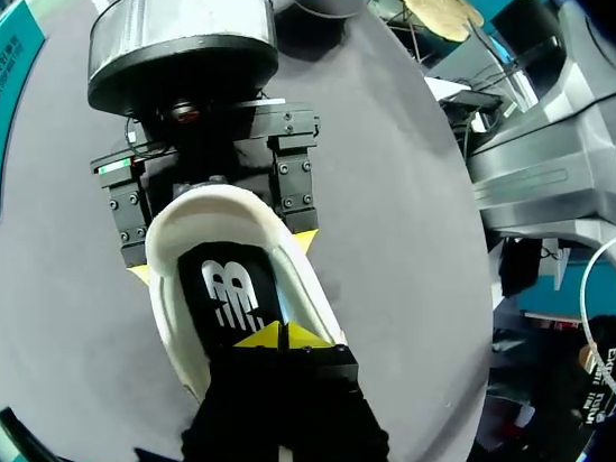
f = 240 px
Query: Depth reading at the point at (435,404)?
(A) 44.5 cm (B) 24.0 cm (C) 12.9 cm (D) 82.5 cm
Result: (B) 24.0 cm
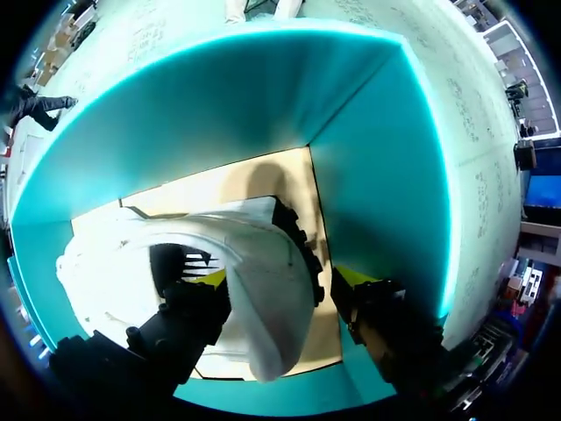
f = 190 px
Query: Depth reading at the point at (273,77)?
(A) 8.1 cm (B) 5.2 cm
Result: (B) 5.2 cm
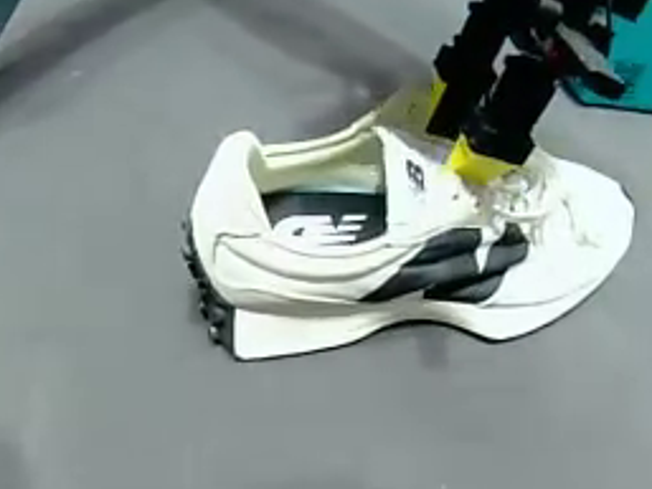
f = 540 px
Query: Depth reading at the point at (356,439)?
(A) 27.5 cm (B) 77.4 cm (C) 46.2 cm
Result: (A) 27.5 cm
